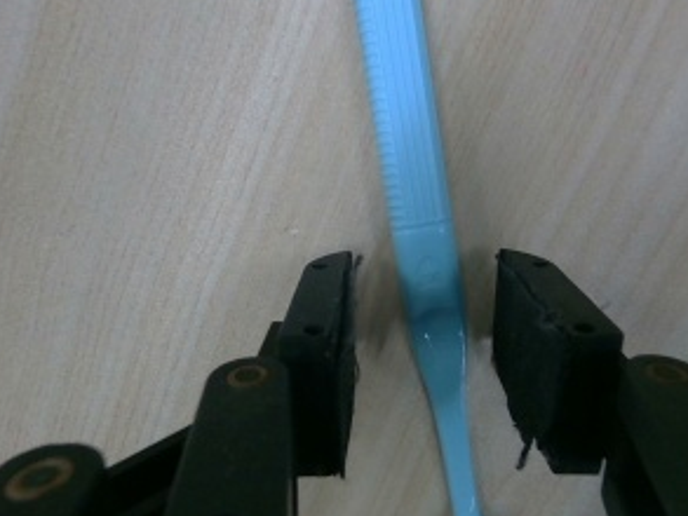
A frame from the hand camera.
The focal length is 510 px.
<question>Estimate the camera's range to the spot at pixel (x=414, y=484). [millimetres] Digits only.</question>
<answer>123</answer>
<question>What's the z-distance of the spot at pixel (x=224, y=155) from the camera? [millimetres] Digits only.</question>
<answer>110</answer>
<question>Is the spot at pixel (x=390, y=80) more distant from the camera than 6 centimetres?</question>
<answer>yes</answer>
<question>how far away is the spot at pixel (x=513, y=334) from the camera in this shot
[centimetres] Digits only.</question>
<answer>8.4</answer>
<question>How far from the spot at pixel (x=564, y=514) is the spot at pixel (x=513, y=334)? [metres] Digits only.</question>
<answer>0.069</answer>
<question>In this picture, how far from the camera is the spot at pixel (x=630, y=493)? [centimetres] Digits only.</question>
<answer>5.9</answer>
